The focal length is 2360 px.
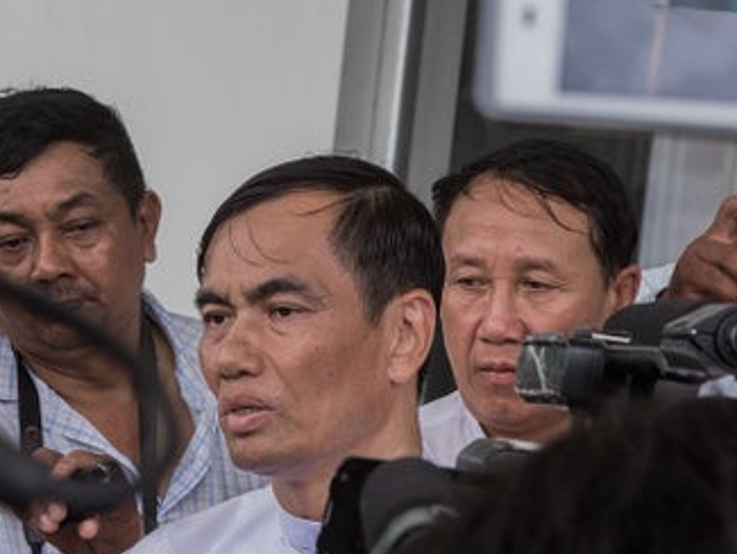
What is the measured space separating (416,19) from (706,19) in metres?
4.98

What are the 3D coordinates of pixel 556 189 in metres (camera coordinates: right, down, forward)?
(0.33, -0.15, 4.13)

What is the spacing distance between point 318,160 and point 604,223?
1.67 feet

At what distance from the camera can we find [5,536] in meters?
4.08

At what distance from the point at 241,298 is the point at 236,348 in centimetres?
11

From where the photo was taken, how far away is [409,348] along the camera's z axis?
12.7ft

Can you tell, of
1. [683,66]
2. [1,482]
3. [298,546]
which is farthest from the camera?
[298,546]

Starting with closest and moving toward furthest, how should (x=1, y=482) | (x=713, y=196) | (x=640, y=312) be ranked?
(x=1, y=482) → (x=640, y=312) → (x=713, y=196)

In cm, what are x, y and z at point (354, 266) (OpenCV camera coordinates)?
(-2, -2, 390)

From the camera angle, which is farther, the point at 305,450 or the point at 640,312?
the point at 305,450

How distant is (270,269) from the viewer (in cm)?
384

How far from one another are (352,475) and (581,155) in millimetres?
2938

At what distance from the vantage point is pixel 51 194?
4.47 metres

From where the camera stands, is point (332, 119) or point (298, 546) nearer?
point (298, 546)

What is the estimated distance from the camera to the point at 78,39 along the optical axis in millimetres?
5800

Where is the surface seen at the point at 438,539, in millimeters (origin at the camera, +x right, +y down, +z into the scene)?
(31, 114, 1032)

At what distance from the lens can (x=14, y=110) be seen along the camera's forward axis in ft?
14.9

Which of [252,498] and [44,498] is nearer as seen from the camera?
[44,498]

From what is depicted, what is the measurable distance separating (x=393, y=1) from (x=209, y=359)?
7.45 feet

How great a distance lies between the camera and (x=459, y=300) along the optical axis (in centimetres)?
399

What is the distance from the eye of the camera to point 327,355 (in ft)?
12.3

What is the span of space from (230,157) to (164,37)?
1.10 feet

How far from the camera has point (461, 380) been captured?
3962 mm
